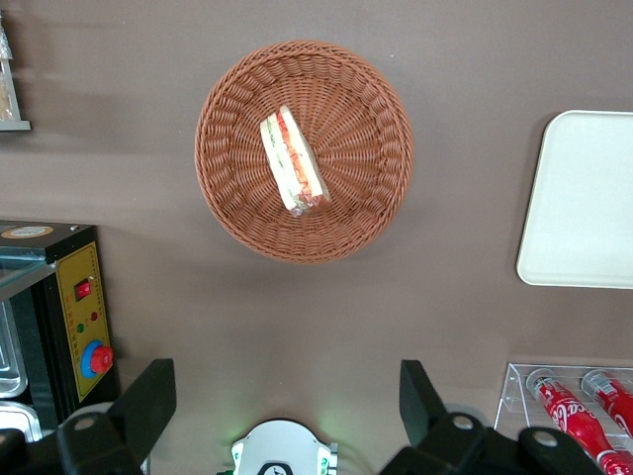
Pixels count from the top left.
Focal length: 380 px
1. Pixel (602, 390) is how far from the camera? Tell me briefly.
Measured from the camera, pixel (602, 390) is 63 centimeters away.
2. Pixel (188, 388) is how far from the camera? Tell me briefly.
Measured from the camera, pixel (188, 388) is 70 centimeters away.
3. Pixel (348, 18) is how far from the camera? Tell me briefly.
Measured from the camera, pixel (348, 18) is 51 centimeters away.
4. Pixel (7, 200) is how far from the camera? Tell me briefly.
Measured from the camera, pixel (7, 200) is 60 centimeters away.
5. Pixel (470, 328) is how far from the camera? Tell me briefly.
Measured from the camera, pixel (470, 328) is 65 centimeters away.
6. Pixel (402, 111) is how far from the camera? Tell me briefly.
Measured from the camera, pixel (402, 111) is 49 centimeters away.
